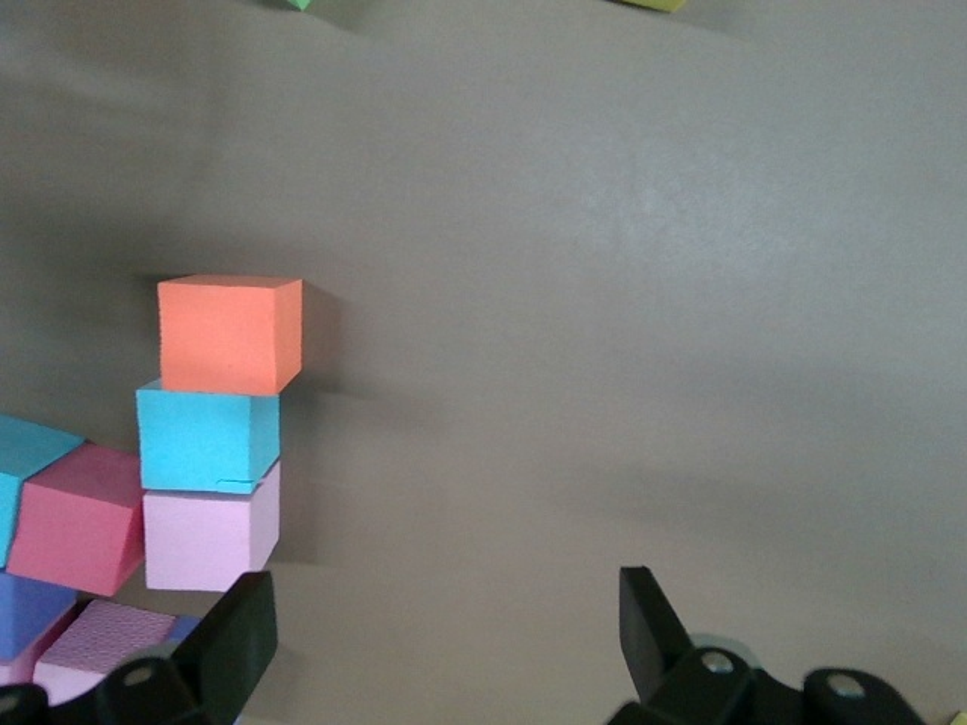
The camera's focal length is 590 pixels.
What sign is the light blue cube at (x=206, y=441)'s horizontal offset from centre if rightward counts as positive, negative or positive?

Negative.

Poking the orange block at (x=230, y=328) so it moves away from the image's vertical centre line: left or right side?

Right.

If the image centre were the origin and the x-axis pointed left, would the light blue cube at (x=206, y=441)'s x value be negative or positive?

Positive.

